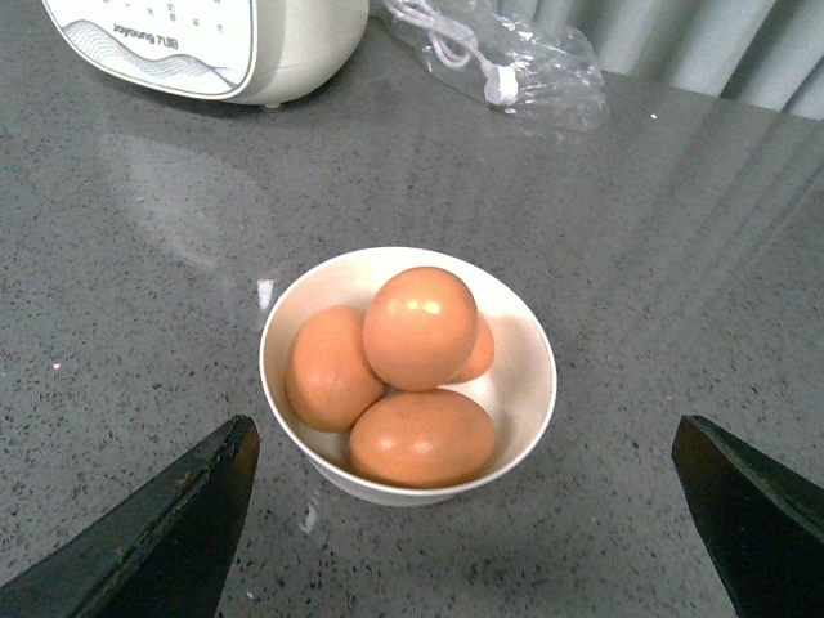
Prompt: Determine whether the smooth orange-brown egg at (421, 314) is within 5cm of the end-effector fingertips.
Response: no

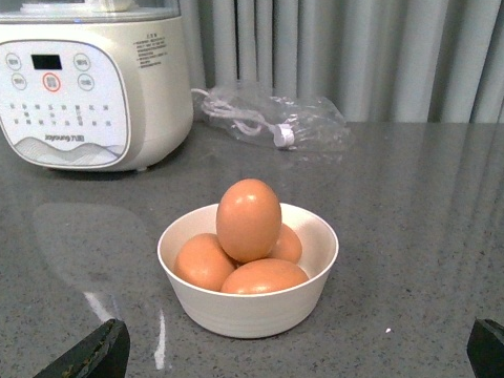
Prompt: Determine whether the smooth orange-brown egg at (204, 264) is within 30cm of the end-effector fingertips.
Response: yes

